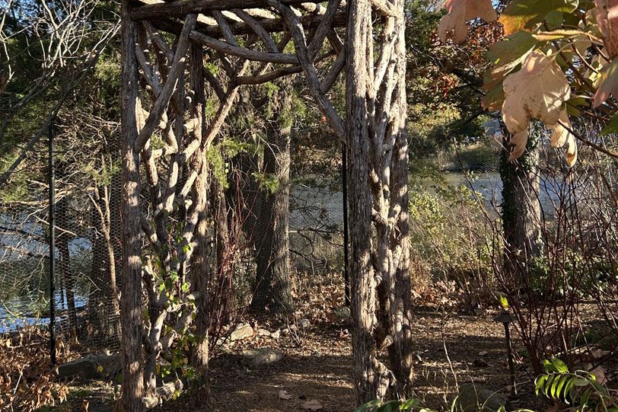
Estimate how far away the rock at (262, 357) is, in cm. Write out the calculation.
Edges: (241, 360), (282, 355)
Actual size ≈ 39.1 cm
Size in pixels = √((282 - 241)² + (360 - 355)²) = 41 px
Focal length ≈ 700 px
Distance = focal length · actual size / size in pixels = 700 · 39.1 / 41 = 667.6 cm
